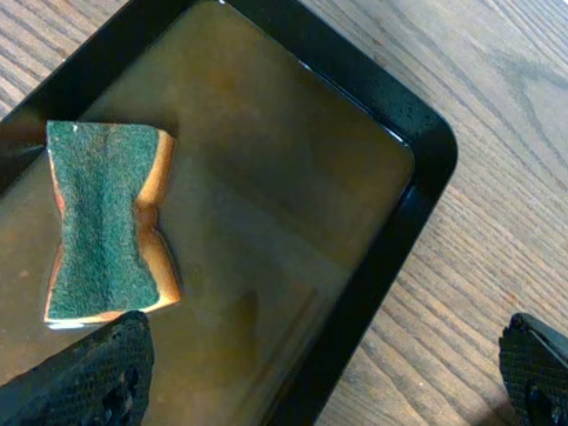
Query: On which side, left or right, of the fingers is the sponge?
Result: Left
